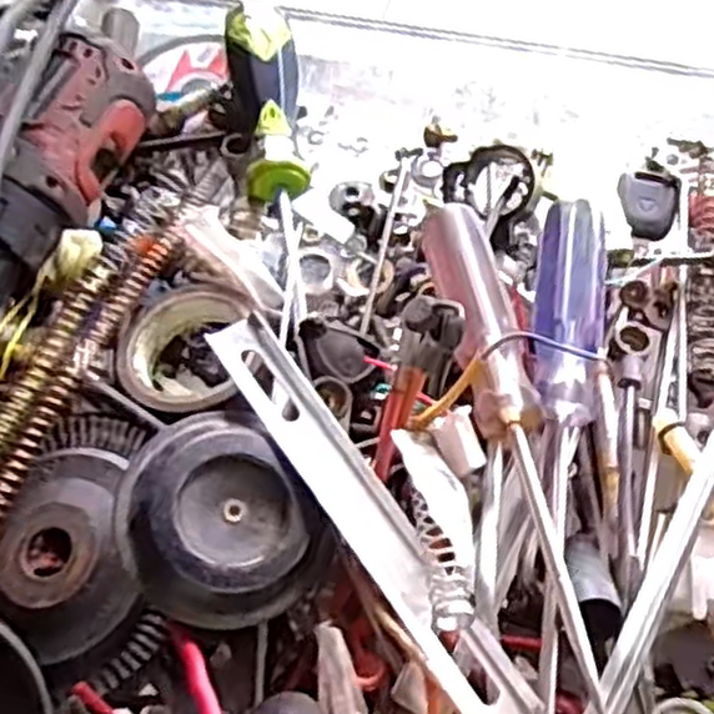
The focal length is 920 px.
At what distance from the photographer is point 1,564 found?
1.086 ft

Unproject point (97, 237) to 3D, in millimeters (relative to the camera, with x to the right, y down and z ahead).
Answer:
(-104, -50, 399)

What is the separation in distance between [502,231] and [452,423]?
0.107 meters

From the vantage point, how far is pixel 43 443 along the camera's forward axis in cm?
35.0

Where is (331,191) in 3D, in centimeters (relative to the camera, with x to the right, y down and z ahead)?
(-1.0, -7.8, 43.5)

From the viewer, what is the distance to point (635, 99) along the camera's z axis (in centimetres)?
44.7

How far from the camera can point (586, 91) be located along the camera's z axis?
17.81 inches

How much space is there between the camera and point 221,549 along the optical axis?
297 mm

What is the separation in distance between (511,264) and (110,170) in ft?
0.575

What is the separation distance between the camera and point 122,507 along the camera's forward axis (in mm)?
303

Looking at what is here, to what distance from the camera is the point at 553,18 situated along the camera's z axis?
1.922 m

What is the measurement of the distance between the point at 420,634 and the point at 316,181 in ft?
0.751

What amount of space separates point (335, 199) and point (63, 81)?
122 mm

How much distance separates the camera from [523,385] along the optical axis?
0.316m

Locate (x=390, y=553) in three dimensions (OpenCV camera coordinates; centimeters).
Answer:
(1.3, 6.4, 30.5)

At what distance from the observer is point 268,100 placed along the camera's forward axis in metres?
0.419

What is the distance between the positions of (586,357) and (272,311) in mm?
128
